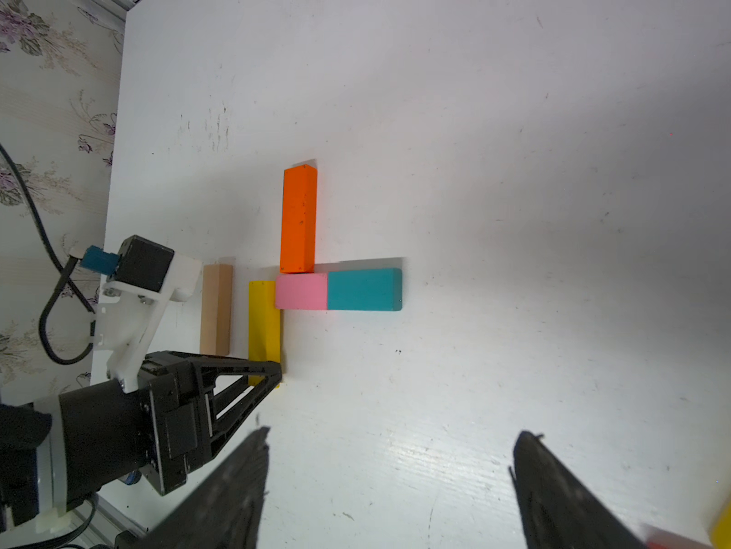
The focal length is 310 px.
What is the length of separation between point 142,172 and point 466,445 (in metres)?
0.52

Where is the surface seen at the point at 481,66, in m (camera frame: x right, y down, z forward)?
(0.080, -0.133, 0.206)

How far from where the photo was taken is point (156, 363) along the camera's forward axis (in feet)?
0.73

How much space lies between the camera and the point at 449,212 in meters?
0.21

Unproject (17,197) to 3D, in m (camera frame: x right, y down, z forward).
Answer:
(-0.510, -0.105, 0.480)

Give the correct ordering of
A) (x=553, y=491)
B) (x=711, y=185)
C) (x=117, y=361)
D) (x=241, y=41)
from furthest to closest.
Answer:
(x=241, y=41) > (x=117, y=361) > (x=711, y=185) > (x=553, y=491)

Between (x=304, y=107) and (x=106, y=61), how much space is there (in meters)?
0.52

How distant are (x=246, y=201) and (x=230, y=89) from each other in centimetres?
13.3

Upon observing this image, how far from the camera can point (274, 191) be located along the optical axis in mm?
302

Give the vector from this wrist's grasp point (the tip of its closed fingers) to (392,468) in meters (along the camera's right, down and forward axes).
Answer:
(0.010, 0.078, 0.125)

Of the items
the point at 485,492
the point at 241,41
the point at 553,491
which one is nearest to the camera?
the point at 553,491

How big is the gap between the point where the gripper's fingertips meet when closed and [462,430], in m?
0.12

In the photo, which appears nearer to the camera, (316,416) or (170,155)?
(316,416)

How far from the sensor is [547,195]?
0.18 meters

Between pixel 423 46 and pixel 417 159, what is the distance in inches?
3.24

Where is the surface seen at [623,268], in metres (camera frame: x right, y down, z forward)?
(0.141, -0.003, 0.159)

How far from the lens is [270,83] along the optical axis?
0.32 m

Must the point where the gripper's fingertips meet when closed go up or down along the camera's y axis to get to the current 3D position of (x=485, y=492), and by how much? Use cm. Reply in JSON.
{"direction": "down", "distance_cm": 7.5}

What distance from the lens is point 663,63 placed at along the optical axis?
0.513 ft

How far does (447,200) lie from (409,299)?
71 millimetres

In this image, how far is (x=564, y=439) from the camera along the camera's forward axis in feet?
0.55

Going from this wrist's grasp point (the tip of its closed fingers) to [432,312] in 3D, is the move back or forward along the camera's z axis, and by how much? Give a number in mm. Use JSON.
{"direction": "forward", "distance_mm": 118}

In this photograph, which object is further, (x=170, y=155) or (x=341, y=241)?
(x=170, y=155)

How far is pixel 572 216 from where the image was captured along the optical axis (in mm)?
173

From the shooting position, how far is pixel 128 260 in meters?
0.21

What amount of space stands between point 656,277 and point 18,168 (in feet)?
2.48

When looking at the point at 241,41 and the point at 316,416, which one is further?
the point at 241,41
